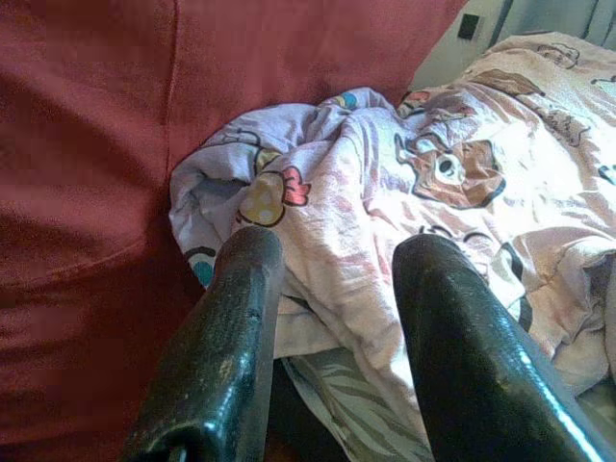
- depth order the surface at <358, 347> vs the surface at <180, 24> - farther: The surface at <358, 347>
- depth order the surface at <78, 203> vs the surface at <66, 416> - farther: The surface at <66, 416>
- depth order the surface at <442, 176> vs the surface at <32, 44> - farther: The surface at <442, 176>
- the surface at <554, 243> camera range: 15.2 inches
